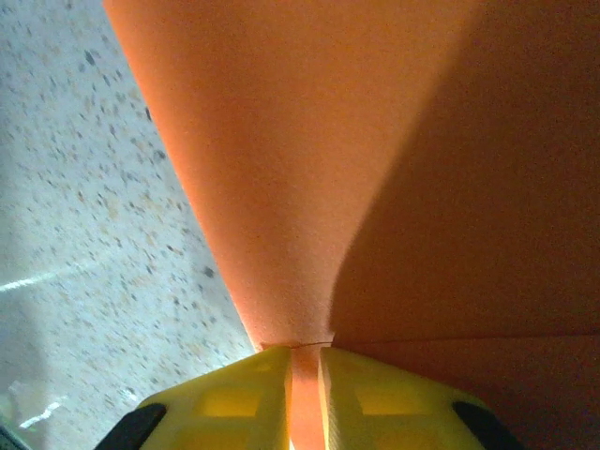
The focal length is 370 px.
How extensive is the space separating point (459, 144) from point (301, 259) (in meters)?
0.04

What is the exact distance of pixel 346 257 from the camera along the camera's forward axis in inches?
3.15

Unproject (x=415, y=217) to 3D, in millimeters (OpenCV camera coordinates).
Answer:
(22, -2, 69)

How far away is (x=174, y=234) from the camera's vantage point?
113 millimetres

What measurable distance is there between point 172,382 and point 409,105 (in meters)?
0.13

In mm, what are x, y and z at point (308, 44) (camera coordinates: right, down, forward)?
(1, -35, 70)

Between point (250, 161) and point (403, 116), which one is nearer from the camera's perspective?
point (403, 116)

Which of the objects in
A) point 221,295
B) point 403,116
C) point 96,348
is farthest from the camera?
point 96,348

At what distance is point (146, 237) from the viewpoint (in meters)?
0.12

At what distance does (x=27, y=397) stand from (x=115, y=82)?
0.900 ft

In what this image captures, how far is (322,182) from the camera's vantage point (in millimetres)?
77

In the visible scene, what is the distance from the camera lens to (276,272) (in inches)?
3.61

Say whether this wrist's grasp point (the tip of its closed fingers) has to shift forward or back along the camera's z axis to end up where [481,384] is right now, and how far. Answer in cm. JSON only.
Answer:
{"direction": "back", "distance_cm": 2.0}

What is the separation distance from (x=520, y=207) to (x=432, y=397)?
3.6 centimetres

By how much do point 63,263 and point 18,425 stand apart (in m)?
0.25

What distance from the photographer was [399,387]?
0.07m

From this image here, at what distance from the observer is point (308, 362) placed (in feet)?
0.31

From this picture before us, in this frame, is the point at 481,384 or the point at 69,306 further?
the point at 69,306

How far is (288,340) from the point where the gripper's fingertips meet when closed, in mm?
8

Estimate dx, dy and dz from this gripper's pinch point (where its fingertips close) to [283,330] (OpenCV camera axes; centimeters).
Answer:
(-0.6, -0.8, 0.3)

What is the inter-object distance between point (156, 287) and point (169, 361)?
31mm

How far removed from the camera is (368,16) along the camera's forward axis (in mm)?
62

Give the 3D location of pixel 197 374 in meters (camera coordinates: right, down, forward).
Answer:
(-0.037, 0.052, 0.129)

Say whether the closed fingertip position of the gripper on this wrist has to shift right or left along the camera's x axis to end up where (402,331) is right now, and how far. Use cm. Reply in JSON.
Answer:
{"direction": "right", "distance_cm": 2.0}

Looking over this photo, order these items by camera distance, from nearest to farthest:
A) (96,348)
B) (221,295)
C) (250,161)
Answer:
(250,161)
(221,295)
(96,348)

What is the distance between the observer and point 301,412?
4.03 inches

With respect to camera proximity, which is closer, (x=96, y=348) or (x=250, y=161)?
(x=250, y=161)
